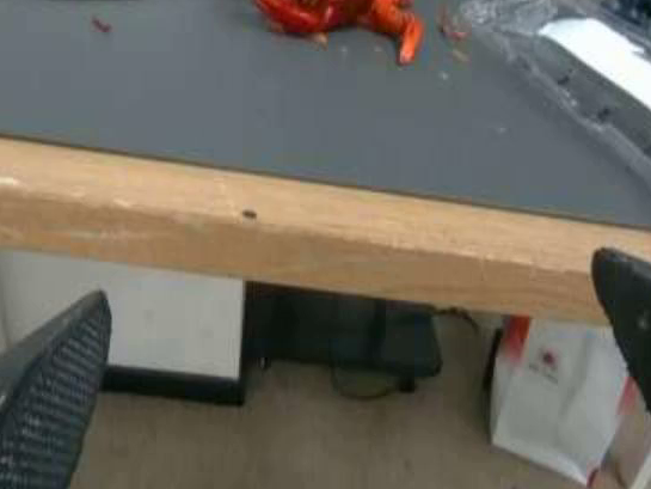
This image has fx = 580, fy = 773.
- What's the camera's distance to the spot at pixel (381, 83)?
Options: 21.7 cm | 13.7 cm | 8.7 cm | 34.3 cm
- 34.3 cm
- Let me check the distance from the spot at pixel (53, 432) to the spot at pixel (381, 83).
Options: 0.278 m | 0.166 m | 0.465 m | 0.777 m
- 0.278 m
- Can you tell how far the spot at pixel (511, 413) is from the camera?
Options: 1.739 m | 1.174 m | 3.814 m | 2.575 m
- 1.174 m
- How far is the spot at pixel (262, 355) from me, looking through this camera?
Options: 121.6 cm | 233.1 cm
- 121.6 cm
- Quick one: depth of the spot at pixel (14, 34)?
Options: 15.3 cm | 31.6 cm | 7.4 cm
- 31.6 cm
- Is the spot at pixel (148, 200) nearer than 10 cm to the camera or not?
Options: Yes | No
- No
